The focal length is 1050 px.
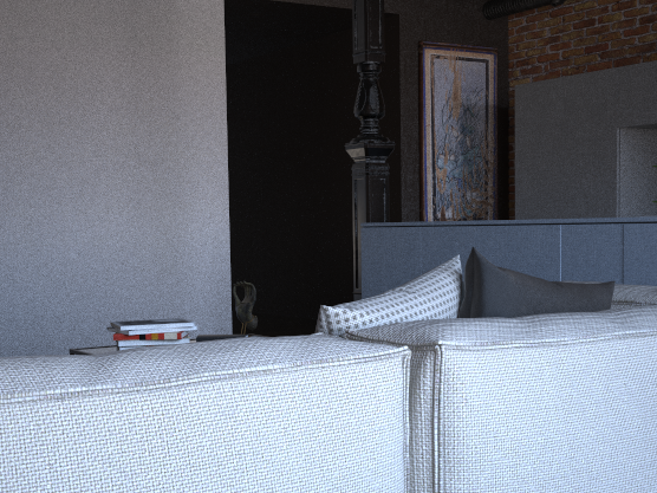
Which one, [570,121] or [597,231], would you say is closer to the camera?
[597,231]

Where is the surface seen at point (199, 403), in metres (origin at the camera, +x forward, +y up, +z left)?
(1.42, -0.22, 0.18)

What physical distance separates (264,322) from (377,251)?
4007mm

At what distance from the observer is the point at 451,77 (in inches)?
328

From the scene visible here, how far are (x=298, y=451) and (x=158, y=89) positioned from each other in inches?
228

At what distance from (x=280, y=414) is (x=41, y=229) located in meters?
5.38

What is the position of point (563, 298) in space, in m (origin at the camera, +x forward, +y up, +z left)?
(2.23, -0.11, -0.49)

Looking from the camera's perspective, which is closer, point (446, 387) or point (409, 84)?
point (446, 387)

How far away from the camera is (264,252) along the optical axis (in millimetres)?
9926

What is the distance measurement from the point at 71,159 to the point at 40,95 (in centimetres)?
43

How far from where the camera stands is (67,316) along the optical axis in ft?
21.9

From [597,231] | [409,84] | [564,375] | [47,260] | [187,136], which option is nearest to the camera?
[564,375]

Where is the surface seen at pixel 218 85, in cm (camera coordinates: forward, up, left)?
(726, 110, 76)

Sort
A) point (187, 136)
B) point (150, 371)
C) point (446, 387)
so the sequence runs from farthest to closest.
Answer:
1. point (187, 136)
2. point (446, 387)
3. point (150, 371)

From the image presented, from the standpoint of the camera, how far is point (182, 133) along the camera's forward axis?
7114 mm

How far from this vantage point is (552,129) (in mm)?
7380

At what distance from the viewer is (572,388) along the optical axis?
181cm

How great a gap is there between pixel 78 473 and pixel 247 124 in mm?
8944

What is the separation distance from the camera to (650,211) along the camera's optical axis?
7088mm

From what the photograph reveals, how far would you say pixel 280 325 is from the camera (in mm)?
8747

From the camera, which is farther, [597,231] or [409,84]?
[409,84]

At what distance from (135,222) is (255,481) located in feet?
18.5

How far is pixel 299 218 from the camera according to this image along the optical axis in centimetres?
938
